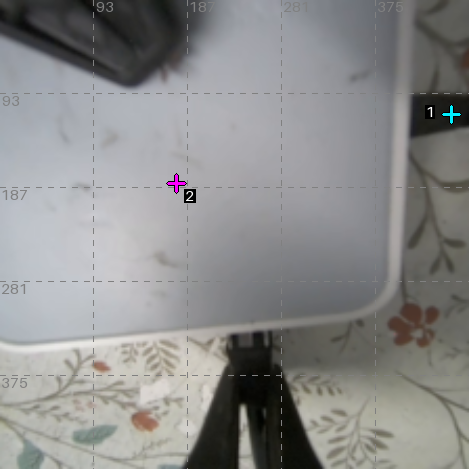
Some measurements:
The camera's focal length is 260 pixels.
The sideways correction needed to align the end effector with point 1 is 52 mm to the right.
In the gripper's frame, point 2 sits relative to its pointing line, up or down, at 70 mm up.
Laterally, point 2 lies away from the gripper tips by 16 mm to the left.
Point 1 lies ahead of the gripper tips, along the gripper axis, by 11 mm.
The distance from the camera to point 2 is 57 mm.
